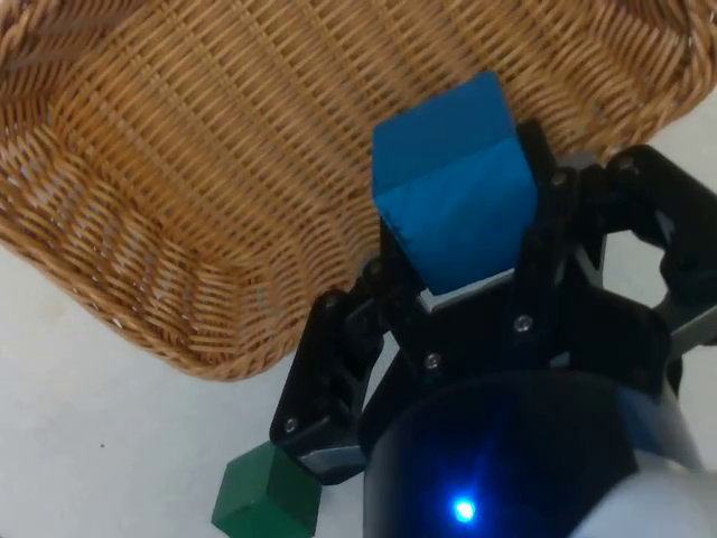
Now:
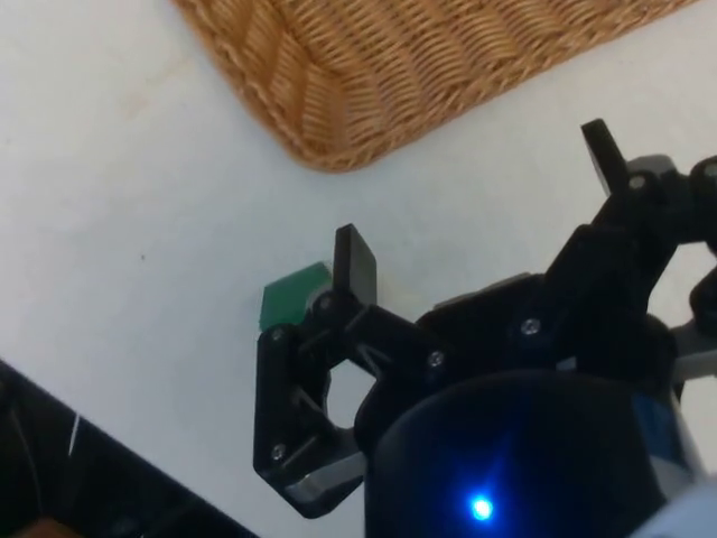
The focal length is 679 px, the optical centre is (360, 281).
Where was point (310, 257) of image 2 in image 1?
[266, 431]
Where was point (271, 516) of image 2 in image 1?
out of view
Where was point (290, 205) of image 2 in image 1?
[231, 386]
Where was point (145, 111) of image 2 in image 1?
[64, 318]
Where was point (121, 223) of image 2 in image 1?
[72, 417]
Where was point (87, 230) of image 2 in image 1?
[44, 425]
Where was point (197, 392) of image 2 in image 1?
out of view
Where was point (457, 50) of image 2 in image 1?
[340, 242]
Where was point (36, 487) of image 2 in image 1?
out of view
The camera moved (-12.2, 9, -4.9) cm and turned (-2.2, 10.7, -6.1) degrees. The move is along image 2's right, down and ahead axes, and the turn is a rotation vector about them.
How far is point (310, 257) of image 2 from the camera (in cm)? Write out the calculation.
In image 1: (266, 431)
Lens distortion: small
Corrected for the turn = (266, 431) rotated by (2.2, -10.7, 6.1) degrees = (118, 392)
Disparity in x = 118 − 310 = -192 px
Pixels from centre = 118 − 360 = -242 px
Depth = (focal length × move right − pixels from centre × move ahead) ÷ disparity = (679 × (-12.2) − (-242) × (-4.9)) ÷ (-192) = (-8283.8 − 1185.8) ÷ (-192) = -9469.6 ÷ (-192) = 49.3 cm
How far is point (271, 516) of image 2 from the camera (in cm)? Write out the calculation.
In image 1: out of view, so can't triangulate
Estimated depth ≈ 68.2 cm
